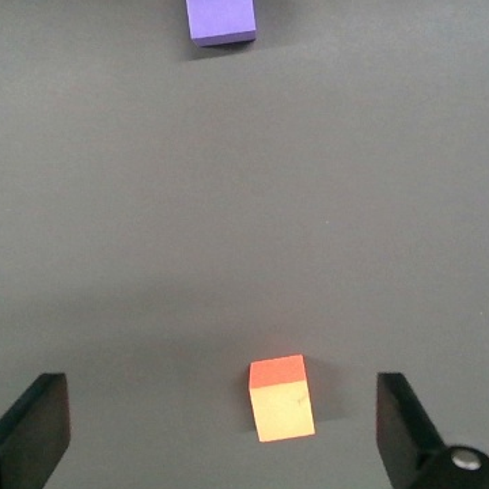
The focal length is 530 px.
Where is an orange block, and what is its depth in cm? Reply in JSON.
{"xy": [277, 381], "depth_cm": 55.0}
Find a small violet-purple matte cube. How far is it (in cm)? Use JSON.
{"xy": [220, 7], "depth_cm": 48.6}
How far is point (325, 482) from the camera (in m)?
0.625
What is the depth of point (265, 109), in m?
0.552
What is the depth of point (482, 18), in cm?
53.0
